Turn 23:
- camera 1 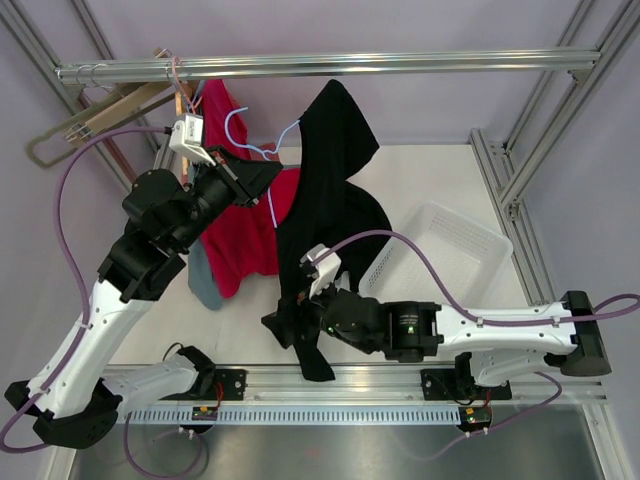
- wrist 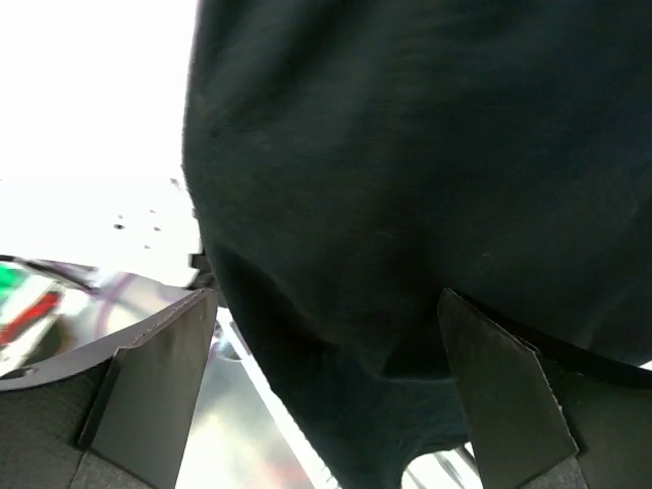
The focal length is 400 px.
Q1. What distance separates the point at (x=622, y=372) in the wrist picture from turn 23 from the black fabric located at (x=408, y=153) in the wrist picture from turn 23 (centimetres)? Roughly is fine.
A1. 8

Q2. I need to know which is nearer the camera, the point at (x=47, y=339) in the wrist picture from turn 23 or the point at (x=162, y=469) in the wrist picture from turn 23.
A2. point at (x=162, y=469) in the wrist picture from turn 23

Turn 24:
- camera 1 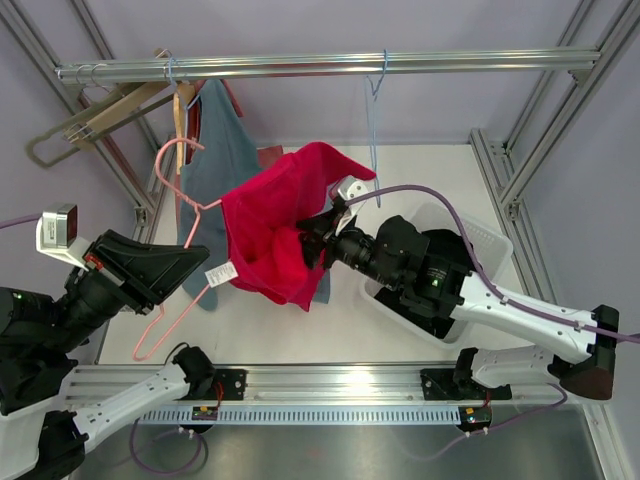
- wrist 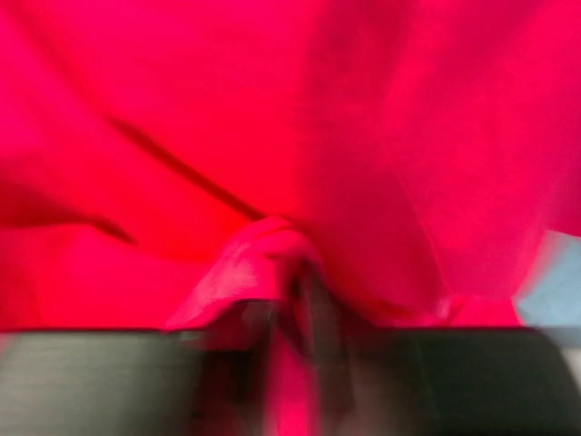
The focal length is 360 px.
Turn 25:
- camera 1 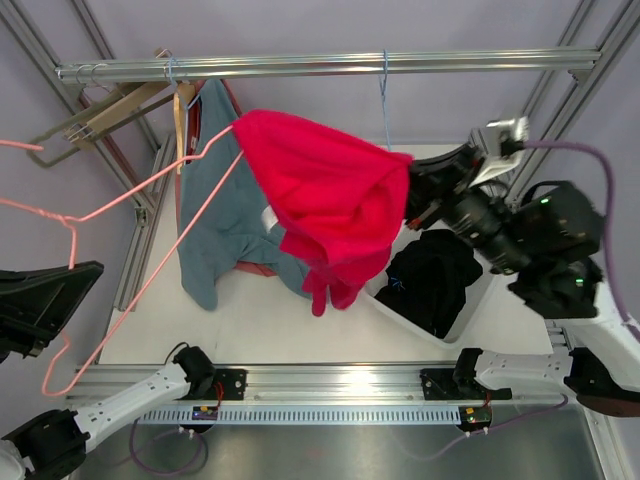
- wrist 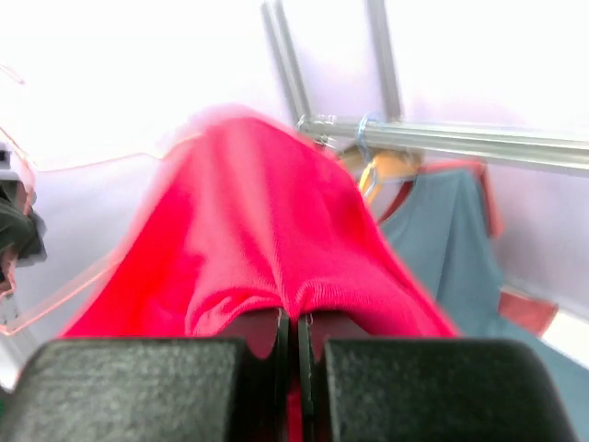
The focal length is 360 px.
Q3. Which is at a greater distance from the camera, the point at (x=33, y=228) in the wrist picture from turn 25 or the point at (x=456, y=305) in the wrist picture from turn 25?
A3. point at (x=456, y=305) in the wrist picture from turn 25

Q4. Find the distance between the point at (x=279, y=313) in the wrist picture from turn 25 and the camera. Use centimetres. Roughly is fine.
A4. 9

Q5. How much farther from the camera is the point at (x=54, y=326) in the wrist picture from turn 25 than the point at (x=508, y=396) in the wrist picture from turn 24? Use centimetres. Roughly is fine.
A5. 56

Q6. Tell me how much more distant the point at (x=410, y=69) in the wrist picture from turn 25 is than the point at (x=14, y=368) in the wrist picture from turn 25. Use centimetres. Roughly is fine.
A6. 29

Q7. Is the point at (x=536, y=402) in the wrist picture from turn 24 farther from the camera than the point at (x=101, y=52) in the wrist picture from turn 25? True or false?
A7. false

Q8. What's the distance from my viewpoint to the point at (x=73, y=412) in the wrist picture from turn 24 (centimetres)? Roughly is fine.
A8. 4

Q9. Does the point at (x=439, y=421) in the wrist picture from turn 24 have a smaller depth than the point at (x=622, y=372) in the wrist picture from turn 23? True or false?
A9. true

